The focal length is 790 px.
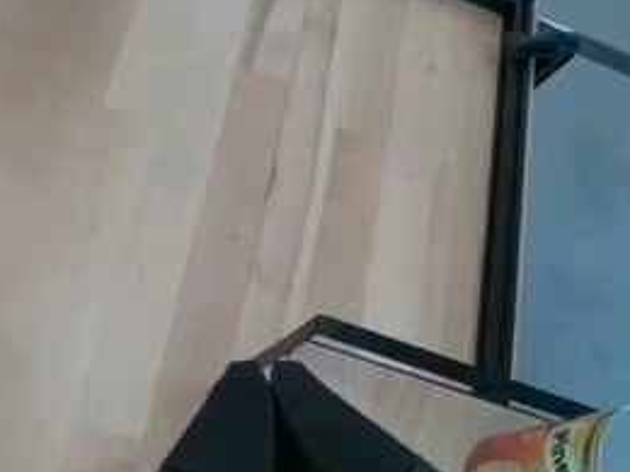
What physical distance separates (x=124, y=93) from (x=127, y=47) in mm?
43

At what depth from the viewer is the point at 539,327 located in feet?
5.78

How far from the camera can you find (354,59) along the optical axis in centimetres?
70.9

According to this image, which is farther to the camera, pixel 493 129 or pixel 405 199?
pixel 493 129

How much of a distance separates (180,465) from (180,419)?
472mm

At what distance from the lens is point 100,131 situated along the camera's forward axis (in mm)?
581

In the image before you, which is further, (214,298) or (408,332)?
(408,332)

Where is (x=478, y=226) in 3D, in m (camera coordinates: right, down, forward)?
(0.134, -0.007, 0.694)

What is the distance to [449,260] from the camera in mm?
668

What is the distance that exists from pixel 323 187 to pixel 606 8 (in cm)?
185.9

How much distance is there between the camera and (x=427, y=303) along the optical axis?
0.64 metres

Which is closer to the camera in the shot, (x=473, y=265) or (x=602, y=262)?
(x=473, y=265)

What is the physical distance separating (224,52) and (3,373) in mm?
321

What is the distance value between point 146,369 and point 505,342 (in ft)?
0.94

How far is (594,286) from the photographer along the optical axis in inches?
73.50

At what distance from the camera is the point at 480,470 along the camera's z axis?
0.42 meters

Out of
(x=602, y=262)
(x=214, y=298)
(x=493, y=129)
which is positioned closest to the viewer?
(x=214, y=298)

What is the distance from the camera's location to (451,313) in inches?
25.58

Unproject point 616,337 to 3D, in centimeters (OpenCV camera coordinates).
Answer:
(64.8, 22.6, 183.7)

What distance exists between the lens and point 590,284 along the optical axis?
1861 mm

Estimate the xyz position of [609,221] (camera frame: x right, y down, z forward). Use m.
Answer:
(0.669, -0.030, 1.957)

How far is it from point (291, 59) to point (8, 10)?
0.776 ft

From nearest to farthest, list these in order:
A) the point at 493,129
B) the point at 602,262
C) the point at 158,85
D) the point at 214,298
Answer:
the point at 214,298
the point at 158,85
the point at 493,129
the point at 602,262
